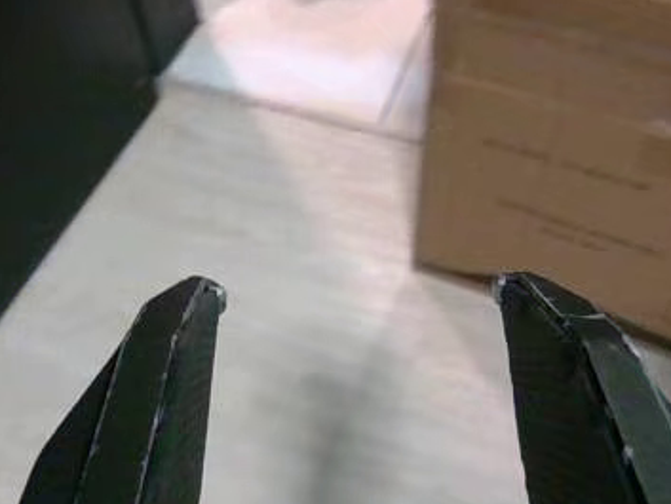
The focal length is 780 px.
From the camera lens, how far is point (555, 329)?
9.0 centimetres

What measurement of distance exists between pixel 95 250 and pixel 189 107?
26.5cm

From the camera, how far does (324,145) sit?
1.059 metres

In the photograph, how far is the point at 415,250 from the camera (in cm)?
92.1

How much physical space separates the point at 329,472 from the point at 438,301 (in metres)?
0.238

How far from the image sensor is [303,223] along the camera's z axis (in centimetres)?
98.6

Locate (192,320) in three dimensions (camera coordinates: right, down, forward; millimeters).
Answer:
(-17, 8, 94)

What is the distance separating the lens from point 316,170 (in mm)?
1035

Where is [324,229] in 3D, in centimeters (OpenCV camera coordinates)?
(-1.5, -3.1, 98.0)

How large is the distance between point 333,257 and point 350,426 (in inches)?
8.48

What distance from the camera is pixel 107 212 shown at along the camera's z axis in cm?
100.7

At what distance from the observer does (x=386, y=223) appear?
0.982 m

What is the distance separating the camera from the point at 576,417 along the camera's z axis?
0.082 meters

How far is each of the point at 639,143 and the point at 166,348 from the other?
2.073 feet

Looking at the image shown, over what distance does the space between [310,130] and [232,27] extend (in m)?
0.261

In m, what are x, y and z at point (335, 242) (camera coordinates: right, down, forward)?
(0.000, -0.014, 0.968)

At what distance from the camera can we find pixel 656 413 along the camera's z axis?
7.7 cm

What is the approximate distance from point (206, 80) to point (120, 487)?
44.12 inches
